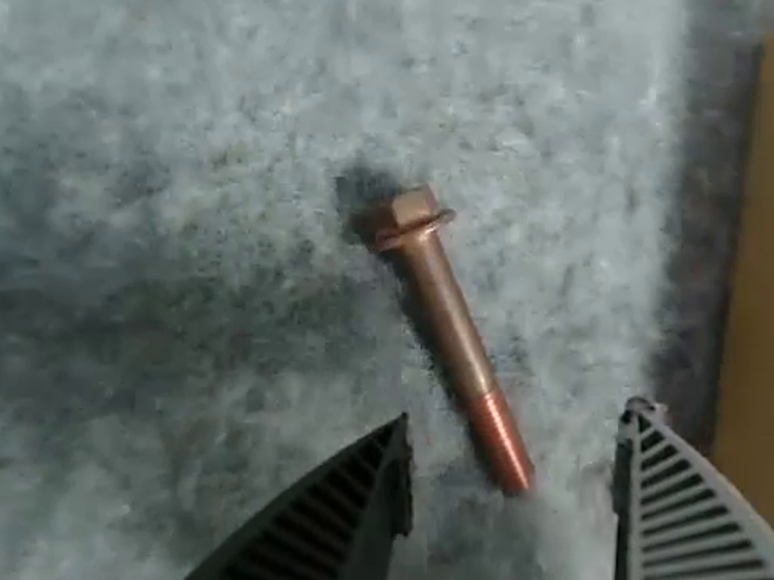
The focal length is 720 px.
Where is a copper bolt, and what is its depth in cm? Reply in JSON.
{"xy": [408, 223], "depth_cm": 14.9}
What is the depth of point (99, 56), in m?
0.14
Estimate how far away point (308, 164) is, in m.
0.15
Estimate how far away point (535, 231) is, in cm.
17.8
